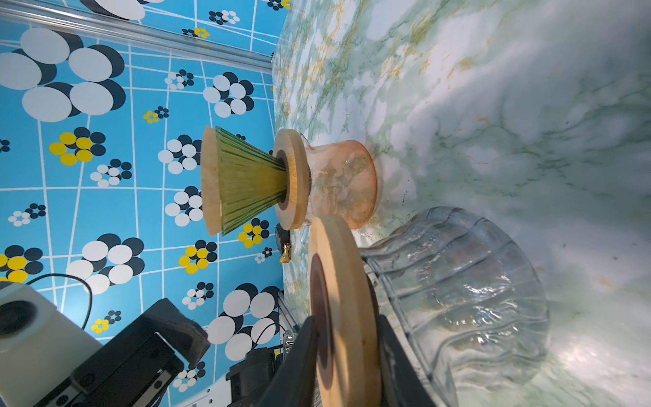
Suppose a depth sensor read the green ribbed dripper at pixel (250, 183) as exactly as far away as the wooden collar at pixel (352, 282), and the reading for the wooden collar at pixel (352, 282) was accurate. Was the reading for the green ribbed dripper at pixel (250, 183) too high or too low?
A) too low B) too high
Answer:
A
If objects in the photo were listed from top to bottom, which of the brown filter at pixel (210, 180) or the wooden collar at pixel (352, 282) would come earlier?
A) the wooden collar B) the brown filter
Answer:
B
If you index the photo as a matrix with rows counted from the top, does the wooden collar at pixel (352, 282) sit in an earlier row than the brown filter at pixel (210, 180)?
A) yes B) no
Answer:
B
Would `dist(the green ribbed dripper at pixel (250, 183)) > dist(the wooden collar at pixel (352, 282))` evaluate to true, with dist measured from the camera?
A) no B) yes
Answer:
B
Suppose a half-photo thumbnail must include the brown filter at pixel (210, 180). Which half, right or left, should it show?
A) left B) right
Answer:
A
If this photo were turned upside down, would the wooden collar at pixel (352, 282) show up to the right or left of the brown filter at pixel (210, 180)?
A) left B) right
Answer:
A
